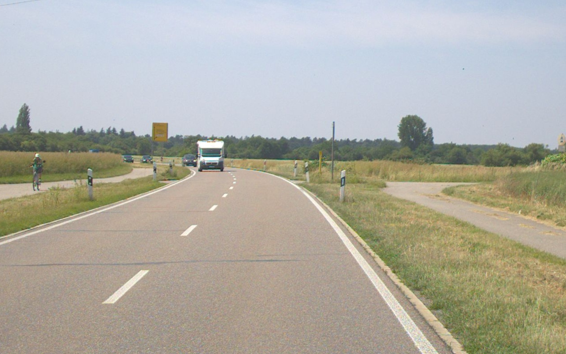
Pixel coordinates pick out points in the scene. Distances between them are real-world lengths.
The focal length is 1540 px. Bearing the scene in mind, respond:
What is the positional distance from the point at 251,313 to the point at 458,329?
2046mm

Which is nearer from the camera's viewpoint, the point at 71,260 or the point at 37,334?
the point at 37,334

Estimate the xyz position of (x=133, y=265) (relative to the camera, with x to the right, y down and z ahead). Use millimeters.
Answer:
(-1934, 1139, 19890)

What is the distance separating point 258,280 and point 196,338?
5.31 meters

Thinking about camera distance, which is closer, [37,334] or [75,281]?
[37,334]

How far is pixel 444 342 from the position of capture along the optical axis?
39.6ft

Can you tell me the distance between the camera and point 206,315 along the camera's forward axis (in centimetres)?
1406

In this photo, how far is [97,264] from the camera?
64.9 ft

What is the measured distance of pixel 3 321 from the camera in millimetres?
13551

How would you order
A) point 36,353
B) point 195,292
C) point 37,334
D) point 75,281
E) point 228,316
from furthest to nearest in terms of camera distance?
point 75,281, point 195,292, point 228,316, point 37,334, point 36,353

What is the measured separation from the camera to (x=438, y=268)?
60.1 feet

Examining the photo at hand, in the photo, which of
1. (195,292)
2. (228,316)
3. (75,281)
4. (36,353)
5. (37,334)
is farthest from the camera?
(75,281)

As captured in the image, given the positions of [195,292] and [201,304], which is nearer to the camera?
[201,304]

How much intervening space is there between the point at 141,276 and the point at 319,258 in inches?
138

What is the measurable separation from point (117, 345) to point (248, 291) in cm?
448

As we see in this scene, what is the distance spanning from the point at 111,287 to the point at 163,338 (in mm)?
4517

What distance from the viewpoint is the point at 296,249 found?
75.7 feet

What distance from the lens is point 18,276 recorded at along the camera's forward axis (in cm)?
1820

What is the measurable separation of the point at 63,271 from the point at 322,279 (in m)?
3.46

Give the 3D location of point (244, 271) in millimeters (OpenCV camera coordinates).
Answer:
(-469, 1156, 18954)

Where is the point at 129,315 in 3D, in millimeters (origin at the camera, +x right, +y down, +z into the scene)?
(-1395, 1247, 14012)

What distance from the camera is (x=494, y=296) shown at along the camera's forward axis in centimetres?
1512

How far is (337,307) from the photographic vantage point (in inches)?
577
